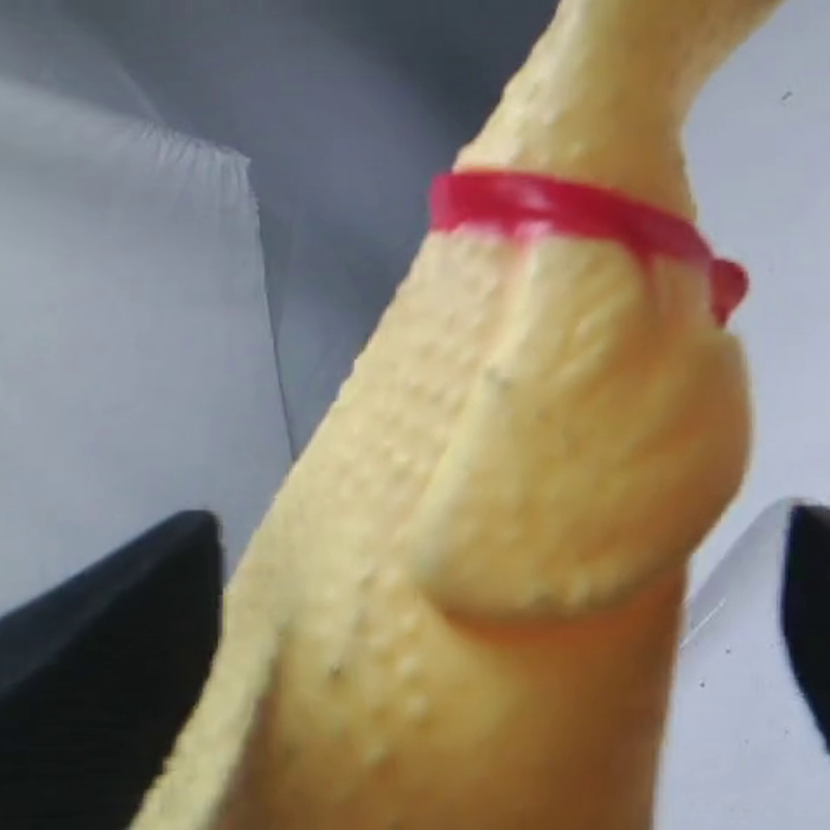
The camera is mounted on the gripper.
how do i move the hand so it points straight at the rubber chicken at [455, 595], left/right and up/down
In m, please. Digits only. Use signs: + is right and down. [-0.006, -0.013]
